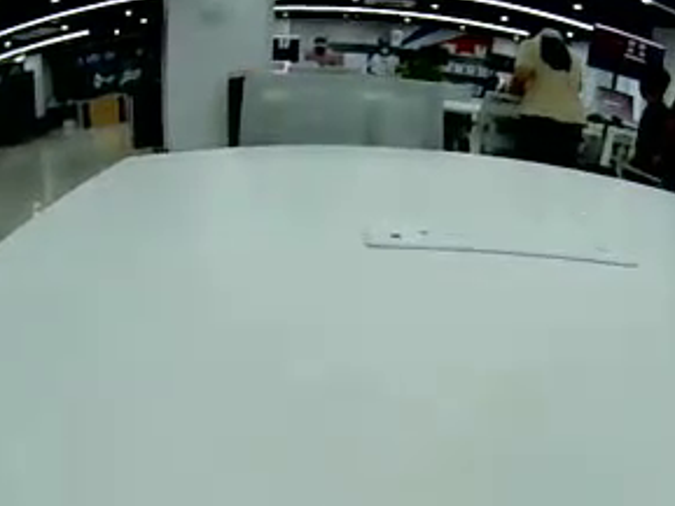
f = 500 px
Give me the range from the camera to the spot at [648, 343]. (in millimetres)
305mm
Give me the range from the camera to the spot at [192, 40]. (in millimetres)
5010mm
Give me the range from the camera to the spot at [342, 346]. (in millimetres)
296mm
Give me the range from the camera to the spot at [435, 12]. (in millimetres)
6123mm
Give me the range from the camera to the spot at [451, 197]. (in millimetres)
632mm
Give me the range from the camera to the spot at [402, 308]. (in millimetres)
339mm
